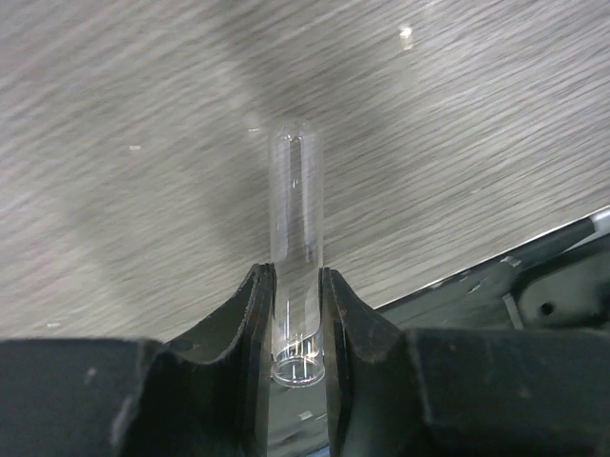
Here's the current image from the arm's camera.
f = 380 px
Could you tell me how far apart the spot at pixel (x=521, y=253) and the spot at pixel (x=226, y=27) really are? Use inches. 5.8 in
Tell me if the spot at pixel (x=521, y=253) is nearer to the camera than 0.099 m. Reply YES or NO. NO
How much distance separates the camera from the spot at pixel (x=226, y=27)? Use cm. 13.4 cm
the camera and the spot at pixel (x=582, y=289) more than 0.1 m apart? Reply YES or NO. YES
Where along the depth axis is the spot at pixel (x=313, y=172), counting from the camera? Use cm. 14.7 cm
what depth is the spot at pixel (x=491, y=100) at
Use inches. 5.5 in
